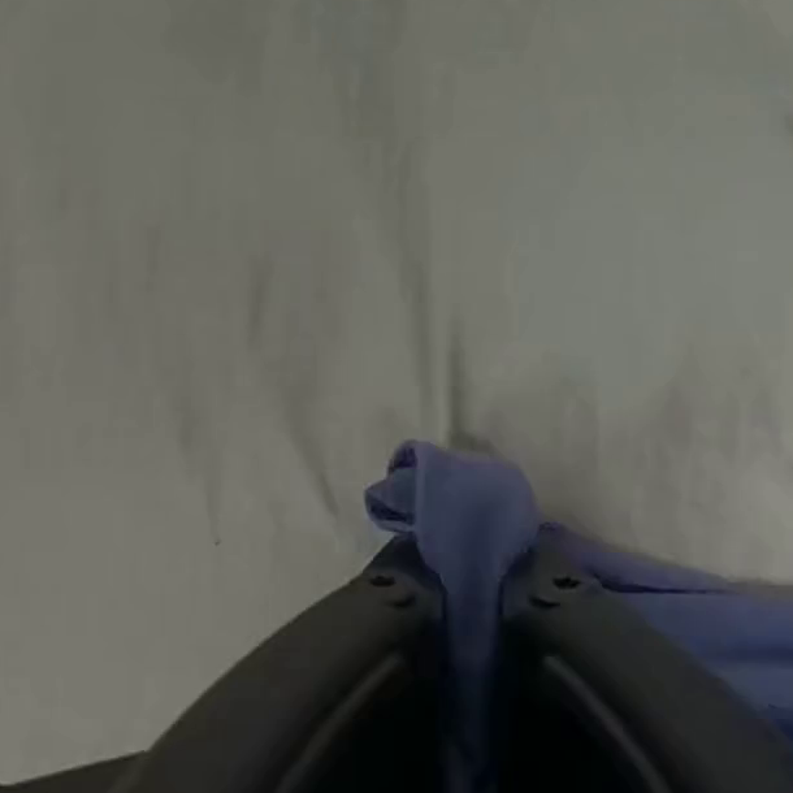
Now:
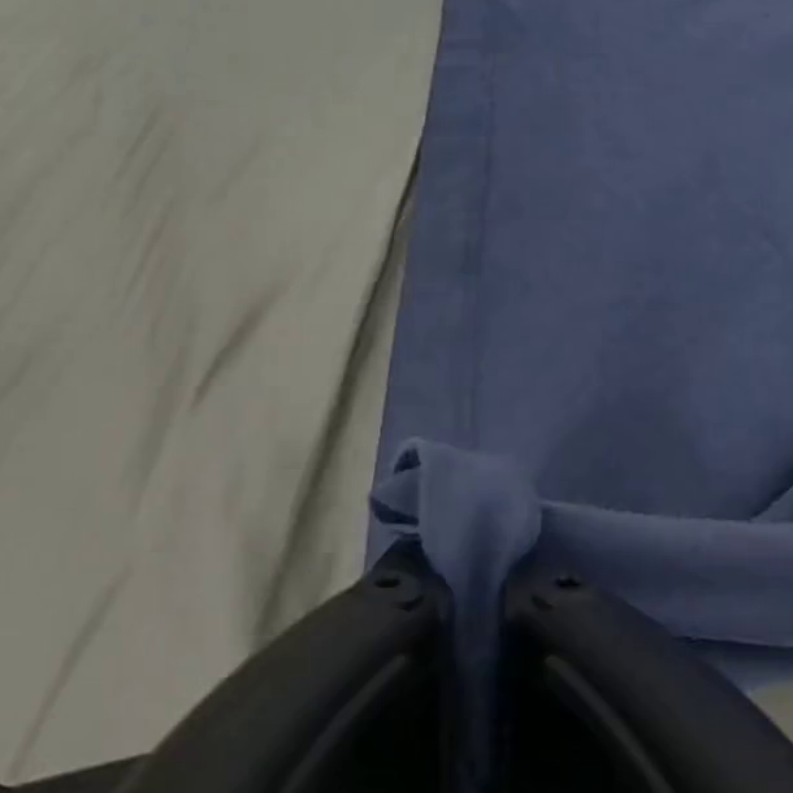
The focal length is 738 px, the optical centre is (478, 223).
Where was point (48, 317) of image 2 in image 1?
out of view
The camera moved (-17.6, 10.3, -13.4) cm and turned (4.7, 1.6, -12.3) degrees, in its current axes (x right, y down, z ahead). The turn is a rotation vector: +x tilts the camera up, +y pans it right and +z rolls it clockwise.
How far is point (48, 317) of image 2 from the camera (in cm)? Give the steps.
Match in image 1: out of view, so can't triangulate
Depth ≈ 16.8 cm
